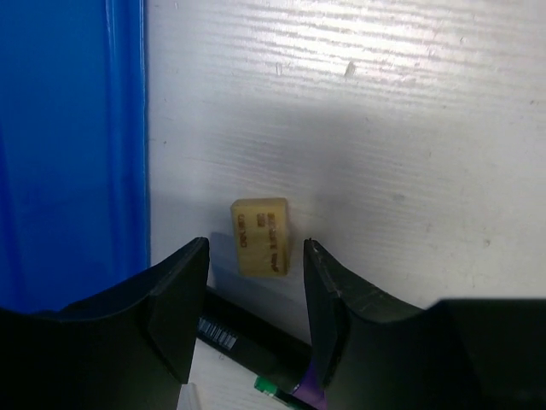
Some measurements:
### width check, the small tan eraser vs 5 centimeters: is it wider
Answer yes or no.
no

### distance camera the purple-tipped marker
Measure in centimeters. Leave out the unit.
15.7

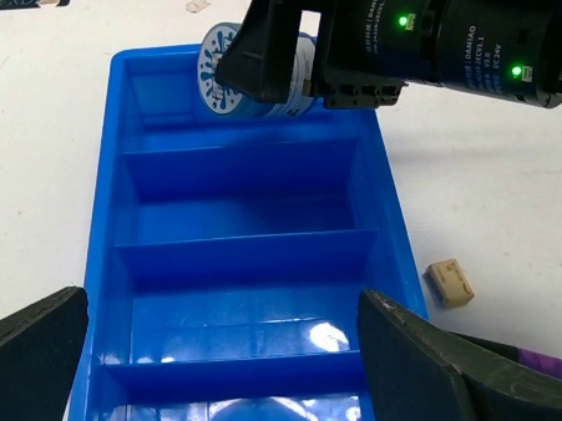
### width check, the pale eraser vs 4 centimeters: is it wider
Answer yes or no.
no

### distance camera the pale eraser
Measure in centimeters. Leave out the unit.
36.3

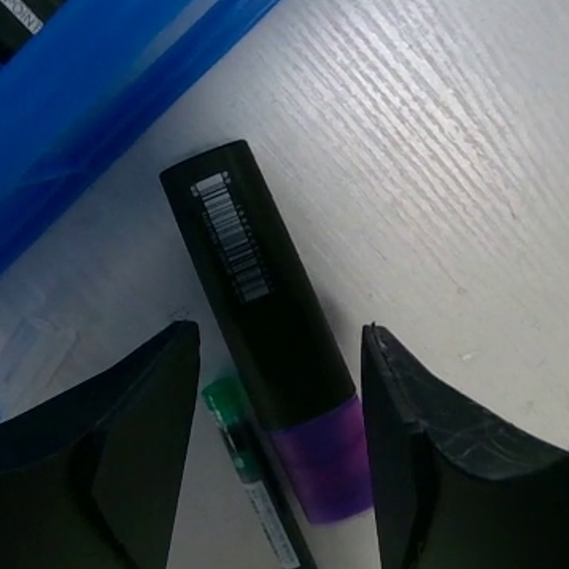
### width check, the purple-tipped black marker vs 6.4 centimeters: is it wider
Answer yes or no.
no

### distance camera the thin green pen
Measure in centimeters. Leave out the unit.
17.7

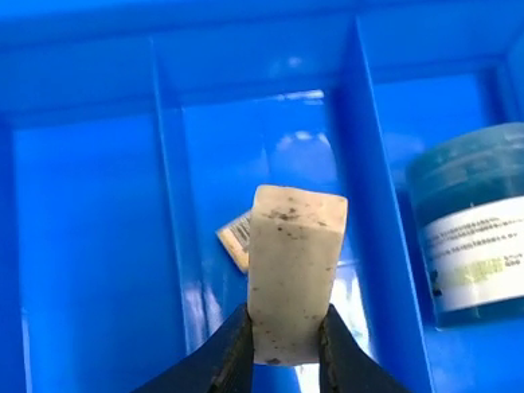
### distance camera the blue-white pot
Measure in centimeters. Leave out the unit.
19.3

